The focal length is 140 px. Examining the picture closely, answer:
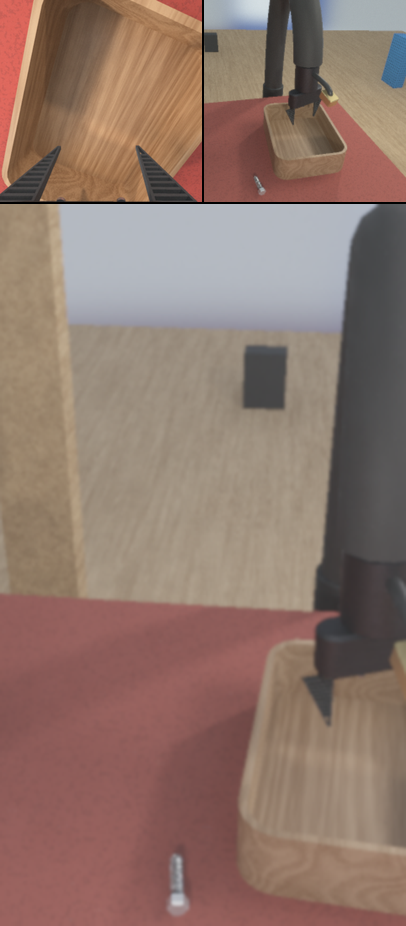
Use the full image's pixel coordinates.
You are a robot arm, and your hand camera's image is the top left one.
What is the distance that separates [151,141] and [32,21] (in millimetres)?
227

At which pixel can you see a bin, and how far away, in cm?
(116, 94), 21.5 cm

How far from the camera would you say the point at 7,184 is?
0.202m

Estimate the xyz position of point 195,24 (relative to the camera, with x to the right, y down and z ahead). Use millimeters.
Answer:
(79, -64, 118)

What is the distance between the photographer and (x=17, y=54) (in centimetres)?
20.8

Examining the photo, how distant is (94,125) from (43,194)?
124 millimetres

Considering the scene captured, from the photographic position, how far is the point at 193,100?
7.21 inches

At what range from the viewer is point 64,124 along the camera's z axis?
0.240 m

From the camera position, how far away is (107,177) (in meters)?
0.273

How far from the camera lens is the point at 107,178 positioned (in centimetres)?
27.4

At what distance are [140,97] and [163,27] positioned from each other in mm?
97

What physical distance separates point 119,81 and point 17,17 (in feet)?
0.522

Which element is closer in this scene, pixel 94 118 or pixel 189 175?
pixel 94 118

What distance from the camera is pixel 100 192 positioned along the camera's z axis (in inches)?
9.81

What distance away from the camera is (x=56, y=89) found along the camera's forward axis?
219 millimetres

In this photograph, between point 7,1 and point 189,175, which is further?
point 189,175

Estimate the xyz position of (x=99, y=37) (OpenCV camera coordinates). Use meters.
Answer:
(-0.002, -0.084, 0.189)
